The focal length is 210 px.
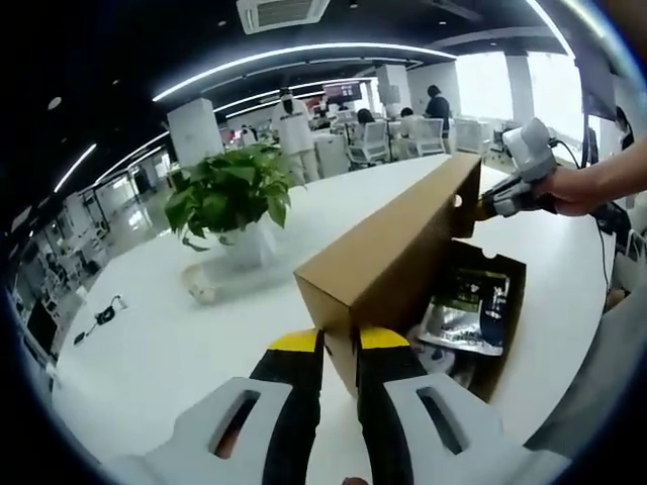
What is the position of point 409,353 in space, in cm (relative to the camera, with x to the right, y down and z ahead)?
(3.2, 4.9, 7.5)

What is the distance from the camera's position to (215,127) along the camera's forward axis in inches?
181.23

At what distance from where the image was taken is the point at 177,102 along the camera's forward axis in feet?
11.289

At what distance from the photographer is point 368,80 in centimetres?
539.0

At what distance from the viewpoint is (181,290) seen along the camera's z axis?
0.493m

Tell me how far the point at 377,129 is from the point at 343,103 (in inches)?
31.79

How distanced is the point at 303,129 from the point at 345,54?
3.614m

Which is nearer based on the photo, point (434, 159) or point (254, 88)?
point (434, 159)

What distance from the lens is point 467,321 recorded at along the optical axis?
22.3 centimetres

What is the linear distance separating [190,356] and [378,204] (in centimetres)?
69.6

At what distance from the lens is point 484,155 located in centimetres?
294.9

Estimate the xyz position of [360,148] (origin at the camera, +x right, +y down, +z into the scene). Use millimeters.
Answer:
(401, -1260, 2948)

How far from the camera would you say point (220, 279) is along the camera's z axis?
1.683ft

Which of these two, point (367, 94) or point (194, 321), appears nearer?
point (194, 321)

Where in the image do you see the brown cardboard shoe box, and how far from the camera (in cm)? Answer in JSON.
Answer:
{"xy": [389, 243], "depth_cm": 11.3}

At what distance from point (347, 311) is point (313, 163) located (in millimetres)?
3006

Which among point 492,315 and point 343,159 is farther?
point 343,159

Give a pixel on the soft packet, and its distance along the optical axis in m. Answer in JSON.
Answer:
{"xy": [467, 310], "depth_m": 0.238}

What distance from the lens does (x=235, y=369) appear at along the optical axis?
0.288 metres
